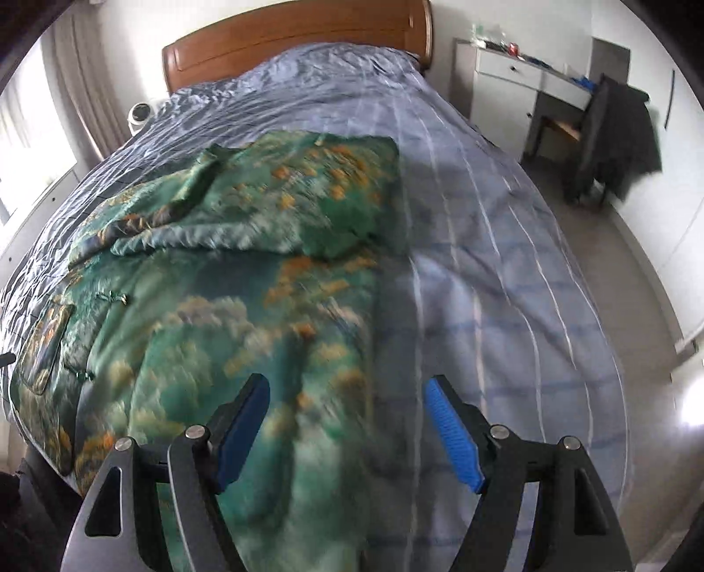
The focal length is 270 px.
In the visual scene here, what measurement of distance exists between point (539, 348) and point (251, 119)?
831 mm

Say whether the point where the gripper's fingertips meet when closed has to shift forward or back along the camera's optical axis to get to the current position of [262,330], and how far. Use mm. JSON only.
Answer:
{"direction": "forward", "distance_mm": 51}

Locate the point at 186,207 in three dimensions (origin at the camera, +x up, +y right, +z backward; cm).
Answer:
(12.2, -20.3, -28.3)

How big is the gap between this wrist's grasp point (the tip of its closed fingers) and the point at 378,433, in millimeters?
52

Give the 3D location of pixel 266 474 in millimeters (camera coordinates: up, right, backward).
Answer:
(-97, -46, -127)

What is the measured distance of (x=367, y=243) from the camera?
23.1 centimetres

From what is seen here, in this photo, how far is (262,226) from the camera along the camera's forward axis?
226 mm

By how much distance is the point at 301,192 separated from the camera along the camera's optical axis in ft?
0.80

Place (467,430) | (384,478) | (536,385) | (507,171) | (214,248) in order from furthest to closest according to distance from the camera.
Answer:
(507,171), (214,248), (536,385), (384,478), (467,430)

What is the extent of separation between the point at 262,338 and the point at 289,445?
7.4 centimetres

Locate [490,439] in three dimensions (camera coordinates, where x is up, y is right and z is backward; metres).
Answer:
(-0.041, 0.043, -0.065)

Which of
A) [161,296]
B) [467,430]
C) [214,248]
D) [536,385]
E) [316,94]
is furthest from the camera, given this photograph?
[316,94]

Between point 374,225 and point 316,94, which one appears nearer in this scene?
point 374,225

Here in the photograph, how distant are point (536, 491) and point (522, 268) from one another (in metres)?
0.20

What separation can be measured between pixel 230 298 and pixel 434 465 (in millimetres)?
189

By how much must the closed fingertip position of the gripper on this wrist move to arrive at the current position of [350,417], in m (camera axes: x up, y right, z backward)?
(-0.027, 0.001, -0.011)

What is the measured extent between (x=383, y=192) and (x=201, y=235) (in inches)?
7.75

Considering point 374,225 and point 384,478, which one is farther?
point 374,225

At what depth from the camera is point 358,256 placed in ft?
0.71

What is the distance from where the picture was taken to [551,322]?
0.19m

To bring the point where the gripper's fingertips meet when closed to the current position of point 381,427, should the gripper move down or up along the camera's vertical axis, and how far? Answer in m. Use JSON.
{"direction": "down", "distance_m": 0.040}

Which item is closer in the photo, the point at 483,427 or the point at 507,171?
the point at 483,427

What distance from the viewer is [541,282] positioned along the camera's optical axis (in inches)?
8.38

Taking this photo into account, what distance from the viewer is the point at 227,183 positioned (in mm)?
295

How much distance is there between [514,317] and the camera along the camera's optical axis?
0.19 metres

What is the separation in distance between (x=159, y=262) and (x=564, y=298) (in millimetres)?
422

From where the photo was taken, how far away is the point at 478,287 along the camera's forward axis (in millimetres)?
211
